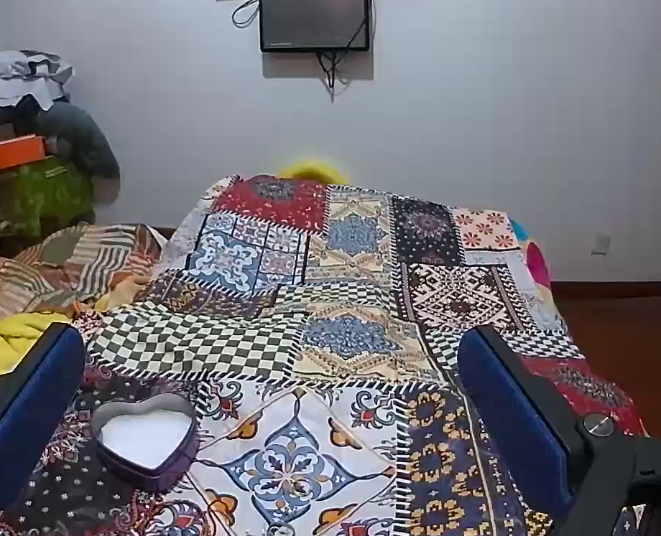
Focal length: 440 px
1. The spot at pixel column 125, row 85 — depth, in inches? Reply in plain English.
From the lens, the spot at pixel column 125, row 85 is about 62.9 inches away.
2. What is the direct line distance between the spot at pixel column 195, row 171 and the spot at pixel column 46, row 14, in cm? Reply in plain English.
The distance of the spot at pixel column 195, row 171 from the spot at pixel column 46, row 14 is about 106.6 centimeters.
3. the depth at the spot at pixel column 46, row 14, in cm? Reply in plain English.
From the viewpoint of this photo, the spot at pixel column 46, row 14 is 146.8 centimeters away.
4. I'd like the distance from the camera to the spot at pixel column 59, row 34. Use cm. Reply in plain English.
The spot at pixel column 59, row 34 sits 150.6 centimeters from the camera.
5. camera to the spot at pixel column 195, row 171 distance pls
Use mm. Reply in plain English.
The z-distance from the camera to the spot at pixel column 195, row 171 is 1741 millimeters.
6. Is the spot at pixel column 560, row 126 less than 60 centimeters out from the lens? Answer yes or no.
No
